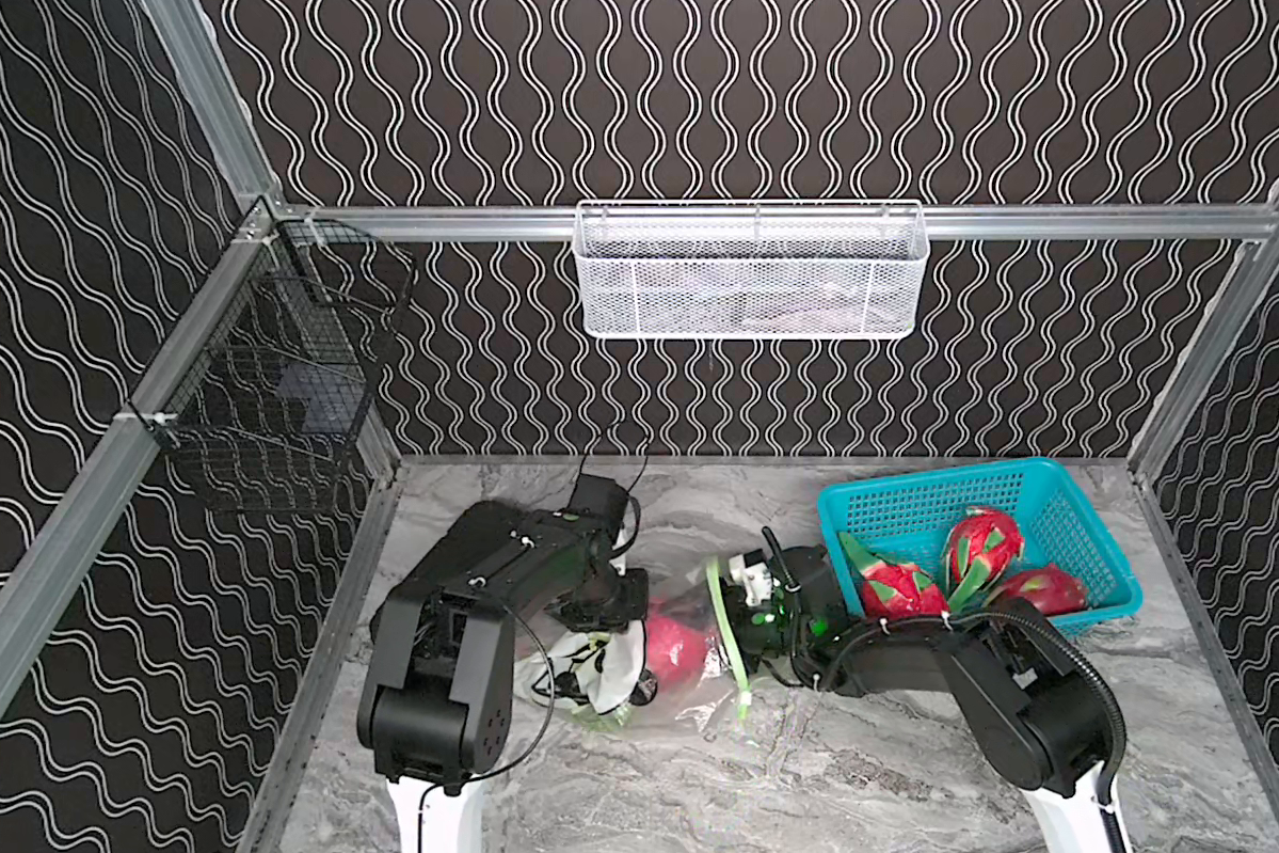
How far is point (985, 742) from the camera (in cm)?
61.1
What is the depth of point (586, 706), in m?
0.917
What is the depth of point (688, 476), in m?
1.218
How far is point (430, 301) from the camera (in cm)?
106.8
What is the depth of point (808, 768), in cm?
92.4
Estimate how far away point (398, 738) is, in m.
0.561
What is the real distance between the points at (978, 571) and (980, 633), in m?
0.393
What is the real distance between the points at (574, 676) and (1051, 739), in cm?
55.9
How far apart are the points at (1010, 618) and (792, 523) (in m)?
0.554
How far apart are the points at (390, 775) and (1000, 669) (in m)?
0.477
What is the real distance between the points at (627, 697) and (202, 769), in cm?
45.0
